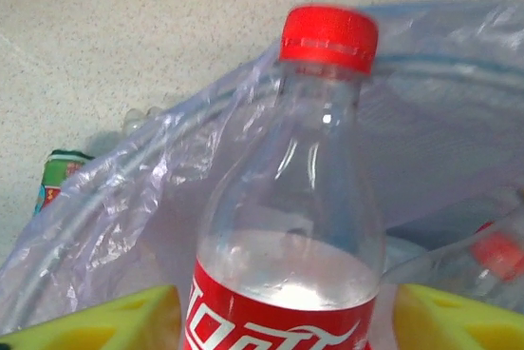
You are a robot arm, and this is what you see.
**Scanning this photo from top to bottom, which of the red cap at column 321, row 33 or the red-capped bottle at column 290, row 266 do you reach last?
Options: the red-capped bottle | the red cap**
the red-capped bottle

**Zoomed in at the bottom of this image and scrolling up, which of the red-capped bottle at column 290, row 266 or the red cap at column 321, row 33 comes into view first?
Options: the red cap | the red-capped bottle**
the red-capped bottle

